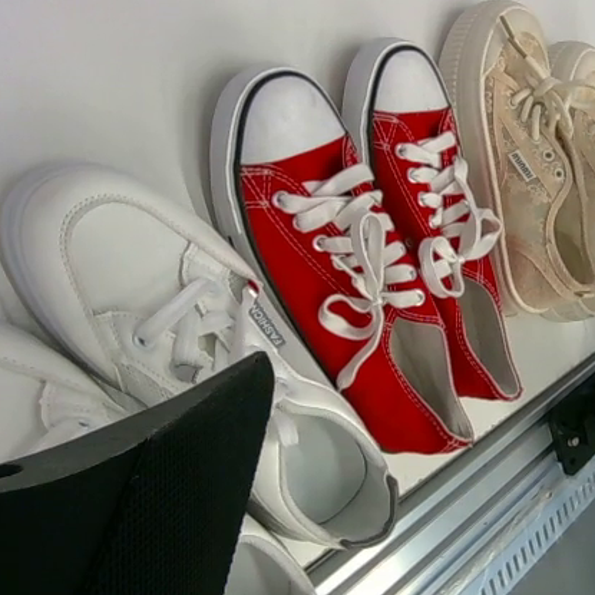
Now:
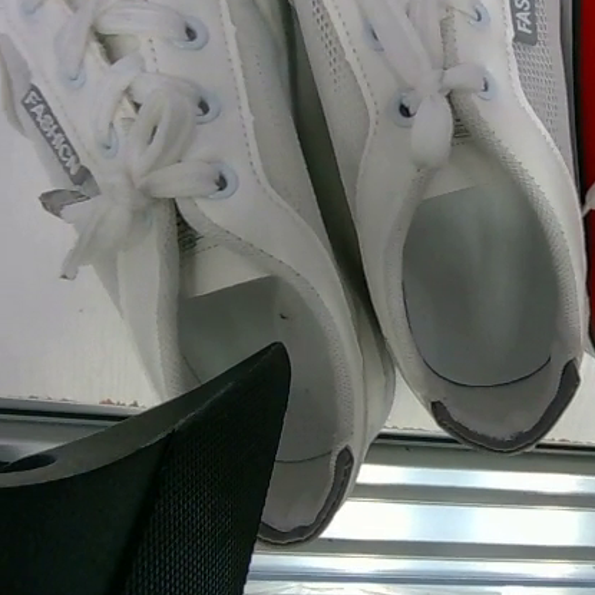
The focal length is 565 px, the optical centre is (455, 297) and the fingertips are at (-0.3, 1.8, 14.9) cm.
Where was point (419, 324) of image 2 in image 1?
[301, 503]
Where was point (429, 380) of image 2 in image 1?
[328, 531]
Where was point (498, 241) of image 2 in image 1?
[309, 434]
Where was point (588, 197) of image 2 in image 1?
[338, 383]
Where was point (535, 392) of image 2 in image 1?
[376, 498]
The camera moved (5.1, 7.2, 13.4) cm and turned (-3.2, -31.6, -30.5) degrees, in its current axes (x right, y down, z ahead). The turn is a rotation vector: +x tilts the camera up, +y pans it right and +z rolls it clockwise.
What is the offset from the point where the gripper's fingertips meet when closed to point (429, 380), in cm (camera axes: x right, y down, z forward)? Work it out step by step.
In image 1: (328, 531)
Lens distortion: small
With the camera's turn undone = (328, 531) rotated by (3.2, 31.6, 30.5) degrees = (541, 479)
Shift in x = 541 - 429 = 112 px
Pixels from centre = 541 - 455 = 86 px
Depth = (focal length * move right - pixels from centre * move ahead) / shift = (565 * 5.1 - 86 * 13.4) / 112 = (2881.5 - 1152.4) / 112 = 1729.1 / 112 = 15.4 cm
Right of the camera = (x - centre x) * depth / focal length = (429 - 455) * 15.4 / 565 = -0.7 cm
Down from the camera = (y - centre y) * depth / focal length = (380 - 297) * 15.4 / 565 = 2.3 cm
Offset = (right, down, depth) - fingertips = (-0.7, 2.3, 15.4) - (-0.3, 1.8, 14.9) = (-0.4, 0.5, 0.5) cm
Between the fingers? yes
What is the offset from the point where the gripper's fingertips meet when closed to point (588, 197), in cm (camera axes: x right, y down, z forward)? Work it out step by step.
In image 1: (338, 383)
Lens distortion: small
With the camera's turn undone = (338, 383) rotated by (3.2, 31.6, 30.5) degrees = (623, 365)
Shift in y = 365 - 197 = 168 px
Pixels from centre = 365 - 297 = 68 px
Depth = (focal length * move down - pixels from centre * move ahead) / shift = (565 * 7.2 - 68 * 13.4) / 168 = (4068 - 911.2) / 168 = 3156.8 / 168 = 18.8 cm
Right of the camera = (x - centre x) * depth / focal length = (588 - 455) * 18.8 / 565 = 4.4 cm
Down from the camera = (y - centre y) * depth / focal length = (197 - 297) * 18.8 / 565 = -3.3 cm
Offset = (right, down, depth) - fingertips = (4.4, -3.3, 18.8) - (-0.3, 1.8, 14.9) = (4.7, -5.1, 3.9) cm
Between the fingers? no
